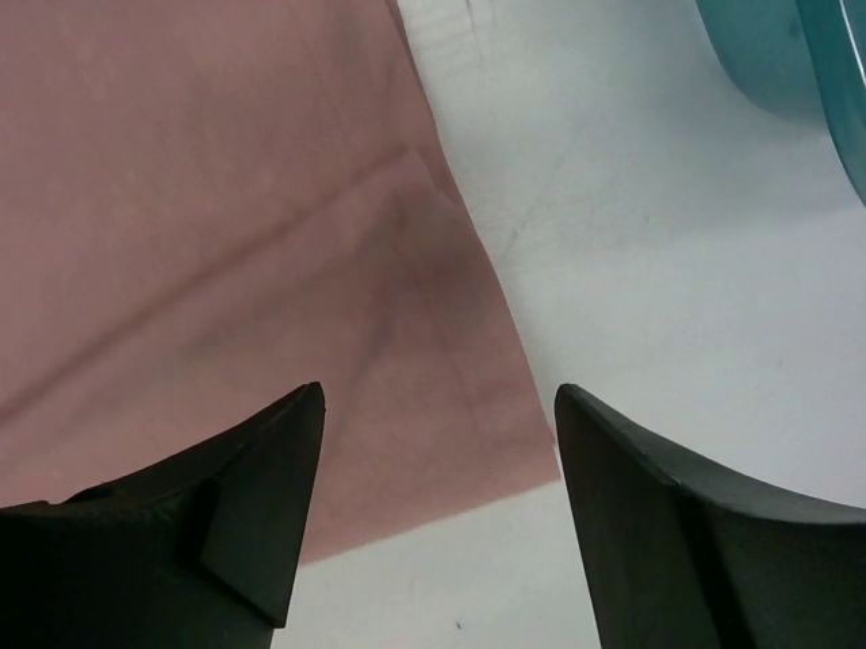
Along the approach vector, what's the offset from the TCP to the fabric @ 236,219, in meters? 0.052 meters ahead.
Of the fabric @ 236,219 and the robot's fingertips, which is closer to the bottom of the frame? The robot's fingertips are closer to the bottom edge than the fabric @ 236,219.
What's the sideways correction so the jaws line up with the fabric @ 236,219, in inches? Roughly 2.5 inches left.
